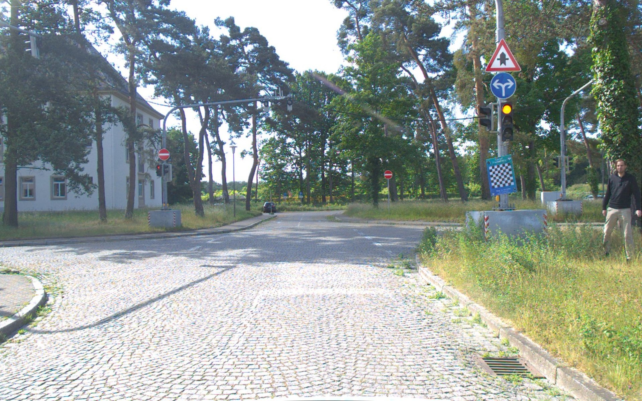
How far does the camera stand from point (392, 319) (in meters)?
7.06

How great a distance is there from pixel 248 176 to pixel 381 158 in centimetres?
1827

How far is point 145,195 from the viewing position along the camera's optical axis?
61515 millimetres

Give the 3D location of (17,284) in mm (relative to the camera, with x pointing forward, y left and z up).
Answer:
(11197, 6405, -1728)

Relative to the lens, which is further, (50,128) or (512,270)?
(50,128)

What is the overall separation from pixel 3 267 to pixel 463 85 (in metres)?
28.2

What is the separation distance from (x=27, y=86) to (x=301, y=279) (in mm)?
21126

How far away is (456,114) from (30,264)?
26.4 meters

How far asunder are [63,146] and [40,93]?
185 inches

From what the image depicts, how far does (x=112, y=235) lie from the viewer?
25745 millimetres

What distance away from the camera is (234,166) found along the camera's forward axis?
137 ft

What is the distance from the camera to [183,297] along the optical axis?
8.89 m

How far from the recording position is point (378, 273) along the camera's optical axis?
11.2m

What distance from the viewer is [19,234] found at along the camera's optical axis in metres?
24.7

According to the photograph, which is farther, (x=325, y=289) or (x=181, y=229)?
(x=181, y=229)

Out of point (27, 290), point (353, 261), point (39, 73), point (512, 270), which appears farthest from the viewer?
point (39, 73)

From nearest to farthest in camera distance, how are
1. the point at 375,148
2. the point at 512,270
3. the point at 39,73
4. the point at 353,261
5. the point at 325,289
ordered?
the point at 512,270
the point at 325,289
the point at 353,261
the point at 39,73
the point at 375,148

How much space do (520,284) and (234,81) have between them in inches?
1112

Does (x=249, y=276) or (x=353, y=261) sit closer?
(x=249, y=276)

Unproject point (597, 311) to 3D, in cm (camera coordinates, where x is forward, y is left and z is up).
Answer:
(560, -281, -113)

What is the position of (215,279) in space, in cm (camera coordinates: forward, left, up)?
(1072, 220, -155)

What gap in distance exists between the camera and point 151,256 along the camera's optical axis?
1624 centimetres

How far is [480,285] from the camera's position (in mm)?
8067
